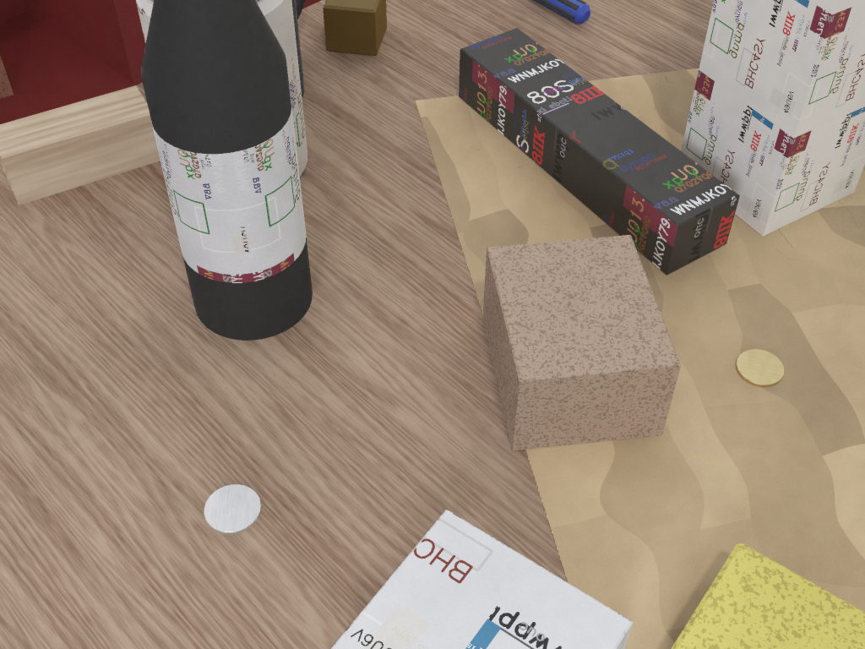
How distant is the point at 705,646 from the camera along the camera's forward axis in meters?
0.387

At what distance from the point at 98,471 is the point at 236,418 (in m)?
0.065

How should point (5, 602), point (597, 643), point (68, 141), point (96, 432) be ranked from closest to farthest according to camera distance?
point (597, 643), point (5, 602), point (96, 432), point (68, 141)

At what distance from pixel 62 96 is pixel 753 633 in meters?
1.530

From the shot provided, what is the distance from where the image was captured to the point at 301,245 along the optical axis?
1.656ft

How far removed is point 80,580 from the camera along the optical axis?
0.432 meters

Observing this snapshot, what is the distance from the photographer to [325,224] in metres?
0.581

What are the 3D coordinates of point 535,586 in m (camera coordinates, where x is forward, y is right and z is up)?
(0.401, 0.039, -0.099)

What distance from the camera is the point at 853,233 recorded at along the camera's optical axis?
0.576m

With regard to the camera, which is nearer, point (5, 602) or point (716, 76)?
point (5, 602)

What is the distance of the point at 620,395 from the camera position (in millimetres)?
456

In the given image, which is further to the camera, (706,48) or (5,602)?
(706,48)

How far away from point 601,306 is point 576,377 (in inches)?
1.66

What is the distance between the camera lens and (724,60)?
0.545 metres

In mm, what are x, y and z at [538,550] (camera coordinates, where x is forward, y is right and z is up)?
(443, 44, -94)

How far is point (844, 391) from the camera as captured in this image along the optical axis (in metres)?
0.500

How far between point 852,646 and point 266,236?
292 mm
